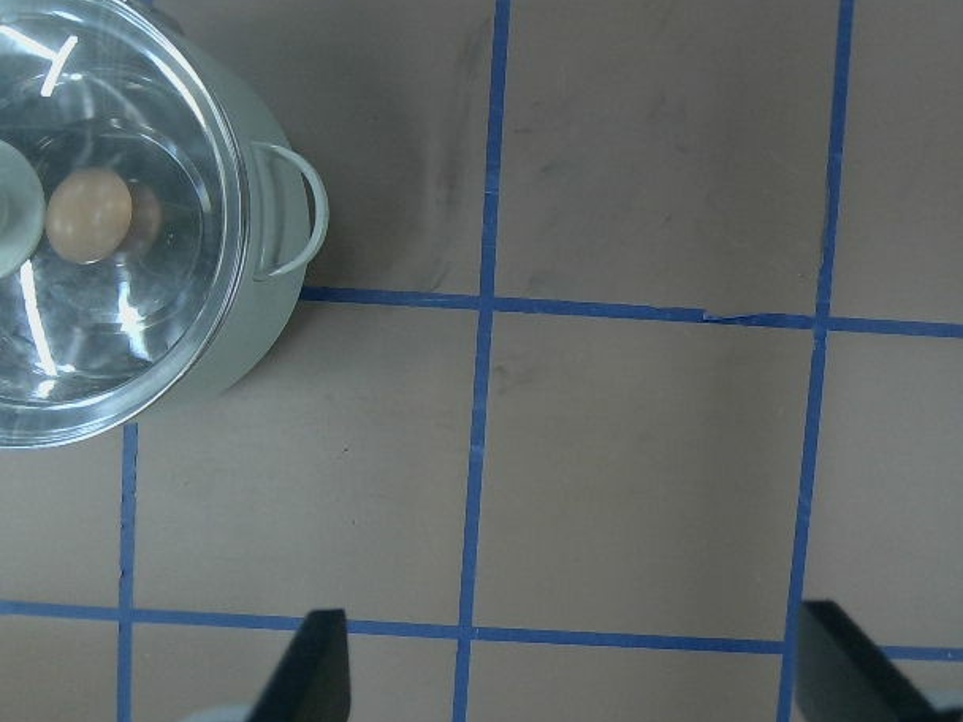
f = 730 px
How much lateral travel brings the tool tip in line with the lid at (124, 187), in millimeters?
246 millimeters left.
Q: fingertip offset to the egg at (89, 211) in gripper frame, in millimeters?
261 millimeters left, 114 millimeters up and 282 millimeters forward.
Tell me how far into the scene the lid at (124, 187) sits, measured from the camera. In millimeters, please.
442 millimeters.
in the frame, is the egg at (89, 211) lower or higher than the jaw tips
Higher.
